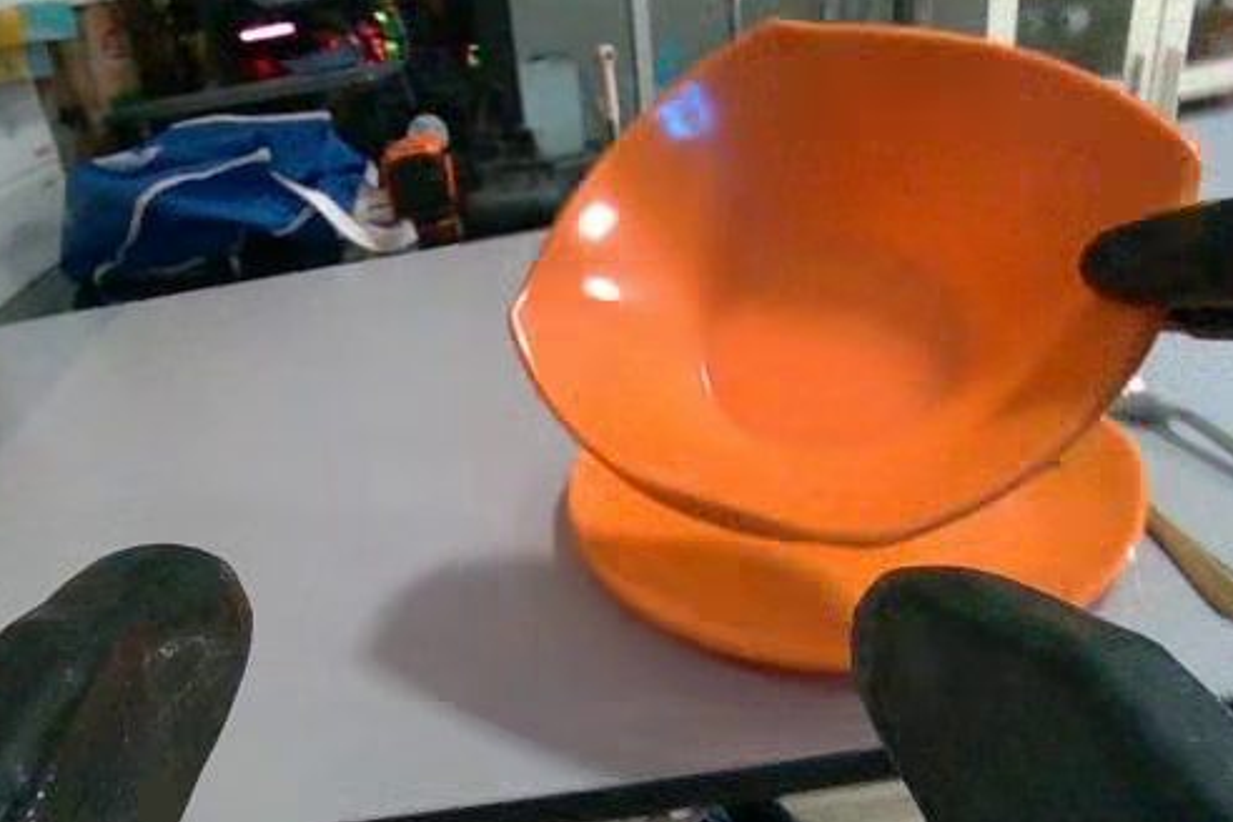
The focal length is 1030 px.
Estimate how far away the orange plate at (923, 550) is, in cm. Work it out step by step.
Actual size ≈ 19.5 cm
Edge pixels: (593, 571), (1136, 537)
Size in the image = √((1136 - 593)² + (571 - 537)²) = 544 px
Distance = focal length · actual size / size in the image = 1030 · 19.5 / 544 = 36.9 cm
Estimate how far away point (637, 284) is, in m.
0.387
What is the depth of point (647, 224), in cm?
38.9
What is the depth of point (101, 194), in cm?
97.6
